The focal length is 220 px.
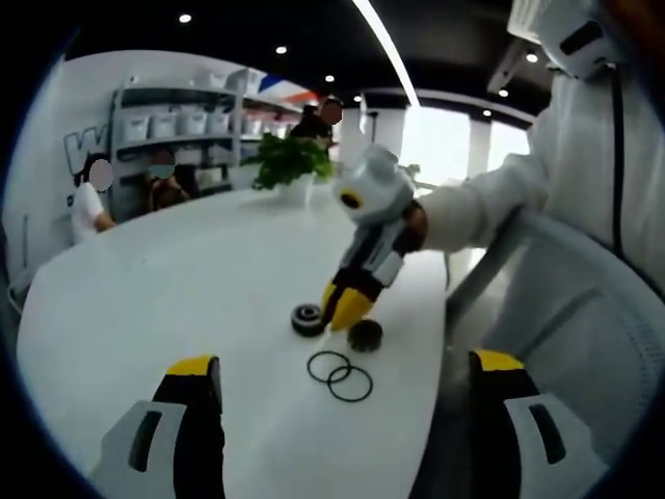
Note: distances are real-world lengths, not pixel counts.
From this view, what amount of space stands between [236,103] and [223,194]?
1593mm

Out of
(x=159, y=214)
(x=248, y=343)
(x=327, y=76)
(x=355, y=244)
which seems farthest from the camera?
(x=327, y=76)

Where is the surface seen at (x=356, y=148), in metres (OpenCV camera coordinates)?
(0.399, -2.491, 4.714)

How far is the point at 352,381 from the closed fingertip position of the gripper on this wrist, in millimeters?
100

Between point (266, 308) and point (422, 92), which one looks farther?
point (422, 92)

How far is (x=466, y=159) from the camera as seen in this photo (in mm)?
3986

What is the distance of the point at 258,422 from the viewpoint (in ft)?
0.454

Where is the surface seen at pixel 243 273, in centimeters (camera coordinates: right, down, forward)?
(-16.8, 3.3, 36.0)

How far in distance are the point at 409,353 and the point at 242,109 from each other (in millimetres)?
3257

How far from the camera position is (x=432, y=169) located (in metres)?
4.403

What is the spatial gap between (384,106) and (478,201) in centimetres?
544.3

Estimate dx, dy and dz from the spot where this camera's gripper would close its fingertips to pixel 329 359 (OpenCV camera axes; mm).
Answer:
(-14, 51, 101)

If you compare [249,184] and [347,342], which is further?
[249,184]

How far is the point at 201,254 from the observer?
16.44 inches

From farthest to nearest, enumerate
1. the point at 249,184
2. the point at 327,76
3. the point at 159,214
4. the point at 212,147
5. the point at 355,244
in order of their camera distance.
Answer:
1. the point at 327,76
2. the point at 212,147
3. the point at 249,184
4. the point at 159,214
5. the point at 355,244

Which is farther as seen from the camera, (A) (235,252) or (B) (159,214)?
(B) (159,214)

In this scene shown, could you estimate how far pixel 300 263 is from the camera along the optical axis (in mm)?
413

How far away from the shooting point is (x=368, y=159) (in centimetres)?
20.6

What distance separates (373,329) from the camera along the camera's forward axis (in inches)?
9.30

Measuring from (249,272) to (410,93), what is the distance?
4.553m

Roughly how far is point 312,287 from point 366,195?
0.595 feet

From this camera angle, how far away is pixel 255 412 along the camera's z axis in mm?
148

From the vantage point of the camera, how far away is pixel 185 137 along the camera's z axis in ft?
4.800

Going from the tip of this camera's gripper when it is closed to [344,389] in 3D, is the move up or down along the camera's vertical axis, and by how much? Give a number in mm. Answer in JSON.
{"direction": "down", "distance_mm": 68}

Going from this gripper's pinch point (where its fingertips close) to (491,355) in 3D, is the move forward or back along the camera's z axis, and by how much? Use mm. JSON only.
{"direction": "back", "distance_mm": 29}

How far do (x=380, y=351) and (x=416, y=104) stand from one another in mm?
5351

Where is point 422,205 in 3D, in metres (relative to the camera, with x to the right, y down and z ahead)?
(0.098, -0.059, 0.245)
